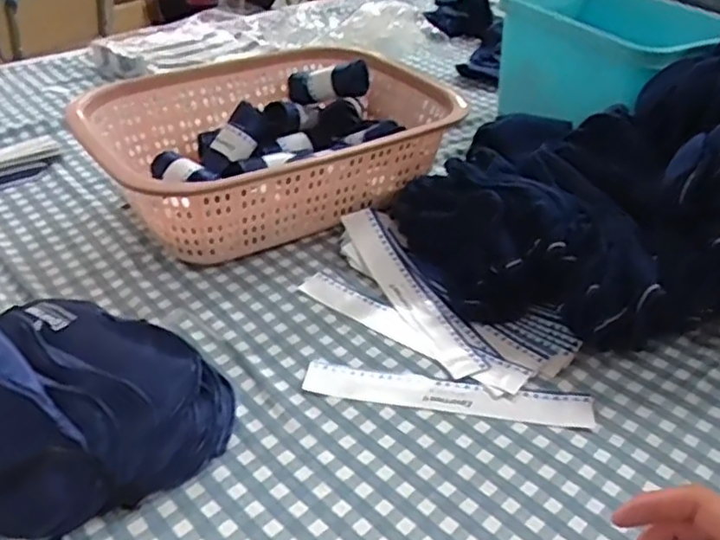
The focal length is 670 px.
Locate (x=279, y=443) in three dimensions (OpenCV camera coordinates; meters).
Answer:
(-0.057, 0.123, 0.476)

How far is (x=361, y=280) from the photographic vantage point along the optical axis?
62.9cm

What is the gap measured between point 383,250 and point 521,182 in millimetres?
145

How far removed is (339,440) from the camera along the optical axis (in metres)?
0.480

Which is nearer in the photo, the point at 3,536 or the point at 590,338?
the point at 3,536

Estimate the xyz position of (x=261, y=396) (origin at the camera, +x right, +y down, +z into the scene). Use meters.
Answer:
(-0.075, 0.097, 0.512)

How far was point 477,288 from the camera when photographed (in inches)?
23.34

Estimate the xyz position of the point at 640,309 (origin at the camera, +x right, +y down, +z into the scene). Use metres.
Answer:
(0.216, 0.030, 0.517)

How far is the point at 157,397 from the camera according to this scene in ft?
1.436

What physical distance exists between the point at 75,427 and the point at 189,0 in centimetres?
207.5

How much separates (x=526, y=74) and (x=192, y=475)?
68.6cm

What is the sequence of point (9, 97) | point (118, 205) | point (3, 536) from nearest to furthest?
point (3, 536) < point (118, 205) < point (9, 97)

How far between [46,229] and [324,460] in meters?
0.411

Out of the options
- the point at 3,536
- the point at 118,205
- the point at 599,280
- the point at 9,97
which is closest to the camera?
the point at 3,536

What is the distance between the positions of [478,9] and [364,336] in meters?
0.767

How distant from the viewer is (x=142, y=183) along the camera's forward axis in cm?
55.2

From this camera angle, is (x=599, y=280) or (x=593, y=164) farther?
(x=593, y=164)

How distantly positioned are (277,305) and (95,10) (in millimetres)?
1467

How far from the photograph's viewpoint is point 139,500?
43.4 cm

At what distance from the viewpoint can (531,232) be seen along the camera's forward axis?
1.815 ft

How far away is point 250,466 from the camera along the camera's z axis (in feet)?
1.513

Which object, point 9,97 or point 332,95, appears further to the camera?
point 9,97

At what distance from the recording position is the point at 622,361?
55.2cm
